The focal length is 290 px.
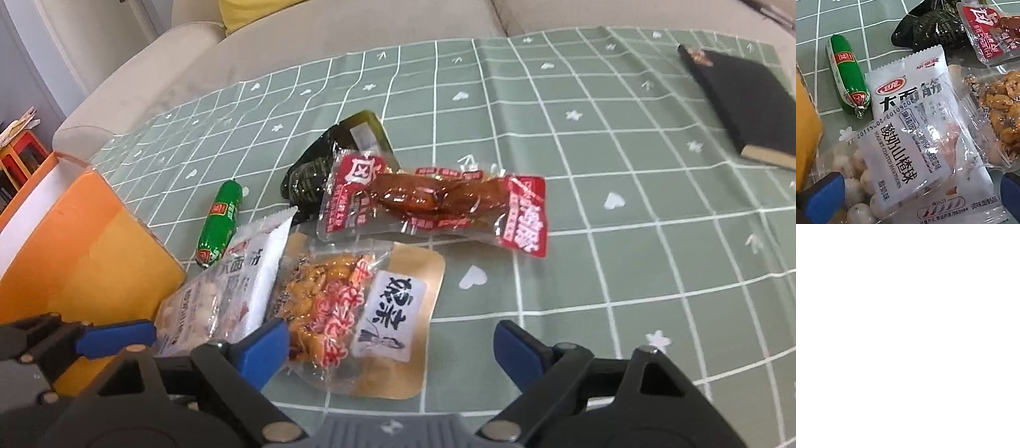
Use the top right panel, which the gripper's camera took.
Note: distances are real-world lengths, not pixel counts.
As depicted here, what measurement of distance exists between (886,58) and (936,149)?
0.118m

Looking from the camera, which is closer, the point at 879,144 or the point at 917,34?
the point at 879,144

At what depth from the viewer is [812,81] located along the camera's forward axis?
0.789ft

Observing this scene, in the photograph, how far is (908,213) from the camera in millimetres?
152

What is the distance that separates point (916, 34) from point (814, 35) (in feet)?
0.378

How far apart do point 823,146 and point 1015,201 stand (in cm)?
13.5

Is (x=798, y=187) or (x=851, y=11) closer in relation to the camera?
(x=798, y=187)

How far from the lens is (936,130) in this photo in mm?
164

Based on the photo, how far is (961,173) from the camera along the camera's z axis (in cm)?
15.1

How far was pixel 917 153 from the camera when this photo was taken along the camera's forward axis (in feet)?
0.499

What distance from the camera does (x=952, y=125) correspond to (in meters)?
0.167

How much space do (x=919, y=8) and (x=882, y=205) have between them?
0.170 meters

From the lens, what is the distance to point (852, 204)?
6.05 inches

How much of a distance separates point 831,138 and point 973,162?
0.101 meters

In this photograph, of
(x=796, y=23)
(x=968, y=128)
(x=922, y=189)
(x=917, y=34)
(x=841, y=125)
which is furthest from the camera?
(x=796, y=23)

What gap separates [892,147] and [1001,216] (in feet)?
0.223

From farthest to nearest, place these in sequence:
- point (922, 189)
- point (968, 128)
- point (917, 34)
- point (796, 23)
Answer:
1. point (796, 23)
2. point (917, 34)
3. point (968, 128)
4. point (922, 189)

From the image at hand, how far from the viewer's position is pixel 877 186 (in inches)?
5.93

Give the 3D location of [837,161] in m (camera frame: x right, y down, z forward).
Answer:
(-0.042, 0.029, 0.170)

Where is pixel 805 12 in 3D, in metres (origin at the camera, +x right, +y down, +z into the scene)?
(-0.120, -0.115, 0.314)

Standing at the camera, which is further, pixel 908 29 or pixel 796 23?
pixel 796 23

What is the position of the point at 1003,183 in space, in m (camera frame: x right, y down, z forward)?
(0.044, 0.033, 0.127)

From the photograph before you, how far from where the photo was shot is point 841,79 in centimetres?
20.9
